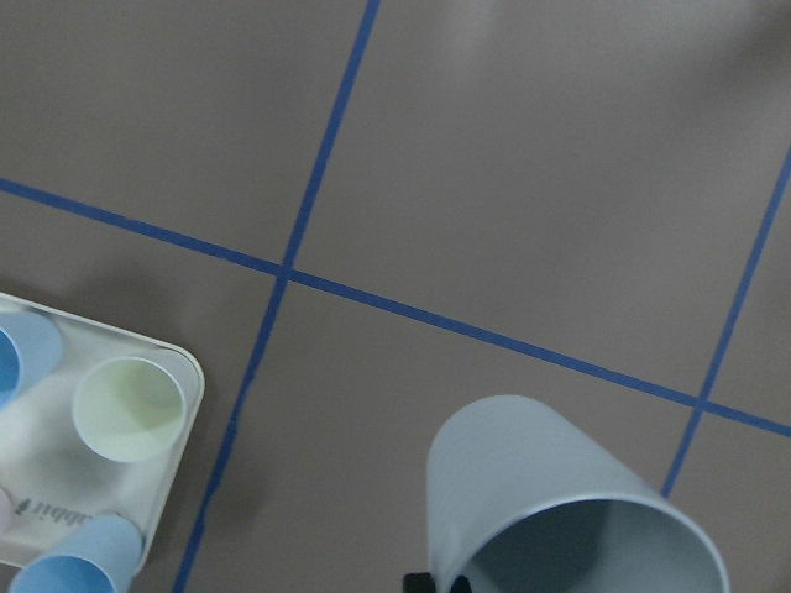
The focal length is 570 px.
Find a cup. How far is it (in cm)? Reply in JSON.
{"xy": [114, 407], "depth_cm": 45.7}
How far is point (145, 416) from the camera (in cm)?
47.4
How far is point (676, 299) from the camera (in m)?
0.606
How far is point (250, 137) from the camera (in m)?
0.473
